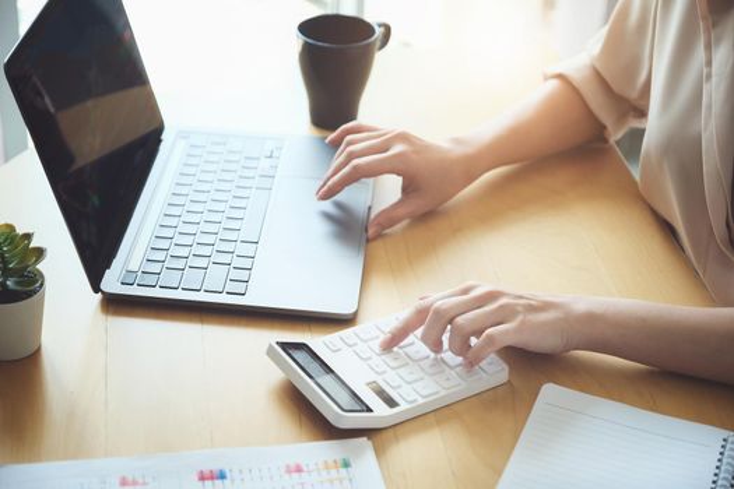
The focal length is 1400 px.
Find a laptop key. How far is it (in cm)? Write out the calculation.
Location: (255, 217)
Edges: (248, 242), (263, 190)
Size in the image = √((263 − 248)² + (242 − 190)²) = 54 px
Real size ≈ 5.5 cm
Depth = focal length × real size ÷ size in the image = 1400 × 5.5 ÷ 54 = 142.6 cm
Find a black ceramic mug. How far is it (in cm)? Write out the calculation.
Location: (337, 64)
Edges: (323, 127), (348, 16)
Size in the image = √((348 − 323)² + (127 − 16)²) = 114 px
Real size ≈ 12.9 cm
Depth = focal length × real size ÷ size in the image = 1400 × 12.9 ÷ 114 = 158.4 cm
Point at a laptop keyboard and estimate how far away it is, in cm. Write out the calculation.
Location: (211, 217)
Edges: (174, 288), (252, 139)
Size in the image = √((252 − 174)² + (288 − 139)²) = 168 px
Real size ≈ 17.1 cm
Depth = focal length × real size ÷ size in the image = 1400 × 17.1 ÷ 168 = 142.5 cm
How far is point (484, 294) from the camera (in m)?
1.285
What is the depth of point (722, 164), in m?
1.372
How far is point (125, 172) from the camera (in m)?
1.413
